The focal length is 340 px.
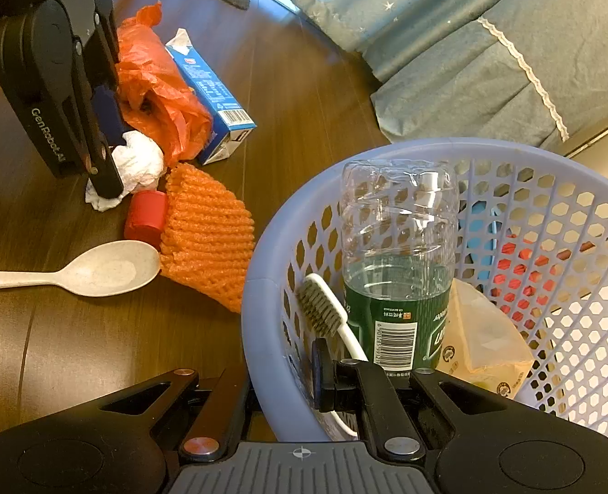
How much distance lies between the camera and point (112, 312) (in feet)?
0.624

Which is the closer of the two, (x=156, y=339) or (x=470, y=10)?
(x=156, y=339)

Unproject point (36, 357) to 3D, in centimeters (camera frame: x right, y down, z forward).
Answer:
(-15.6, 6.2, 14.1)

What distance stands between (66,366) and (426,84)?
0.859m

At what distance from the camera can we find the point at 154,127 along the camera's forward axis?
0.792ft

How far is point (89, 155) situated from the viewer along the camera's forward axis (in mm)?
161

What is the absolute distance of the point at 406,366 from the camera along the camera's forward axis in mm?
143

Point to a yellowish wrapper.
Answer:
(480,342)

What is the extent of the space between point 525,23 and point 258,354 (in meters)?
0.895

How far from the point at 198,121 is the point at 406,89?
672mm

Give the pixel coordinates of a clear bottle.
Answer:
[398, 270]

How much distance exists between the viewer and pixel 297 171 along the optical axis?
1.386 feet

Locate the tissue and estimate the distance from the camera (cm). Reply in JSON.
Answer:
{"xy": [136, 161], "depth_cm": 21.1}

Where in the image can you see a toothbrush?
(325,310)

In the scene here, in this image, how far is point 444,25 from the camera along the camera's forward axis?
2.324ft

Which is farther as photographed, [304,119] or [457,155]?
[304,119]

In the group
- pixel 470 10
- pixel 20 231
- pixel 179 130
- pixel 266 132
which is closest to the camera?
pixel 20 231

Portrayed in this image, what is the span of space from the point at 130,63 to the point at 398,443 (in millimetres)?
301

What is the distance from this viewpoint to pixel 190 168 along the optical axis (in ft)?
0.738

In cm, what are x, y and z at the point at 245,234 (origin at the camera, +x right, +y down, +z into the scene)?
(-4.8, -1.0, 27.3)

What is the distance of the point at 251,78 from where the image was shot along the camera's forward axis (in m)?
0.462
